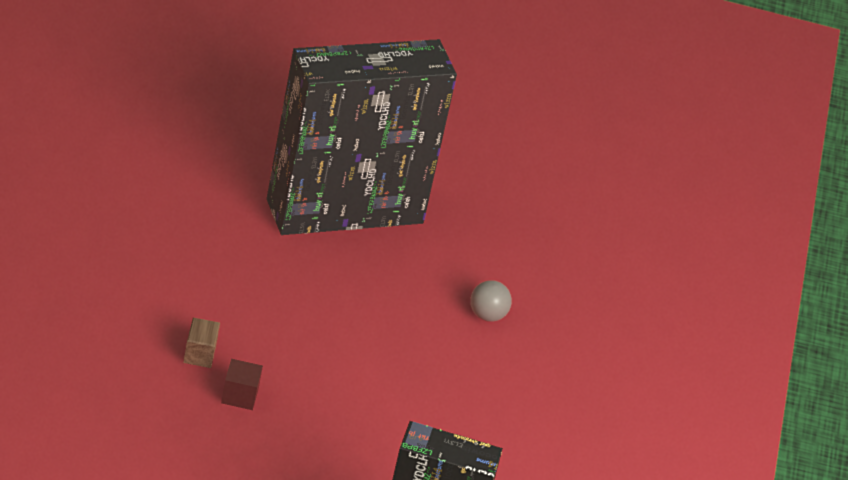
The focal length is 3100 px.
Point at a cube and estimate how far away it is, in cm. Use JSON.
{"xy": [241, 384], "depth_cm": 303.9}
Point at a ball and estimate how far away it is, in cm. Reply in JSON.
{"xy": [490, 301], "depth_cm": 318.7}
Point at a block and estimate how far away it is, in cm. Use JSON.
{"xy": [201, 342], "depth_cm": 307.3}
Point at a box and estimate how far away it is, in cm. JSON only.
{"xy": [360, 135], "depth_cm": 319.8}
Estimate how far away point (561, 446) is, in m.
3.095
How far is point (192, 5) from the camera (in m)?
3.533
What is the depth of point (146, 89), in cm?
340.6
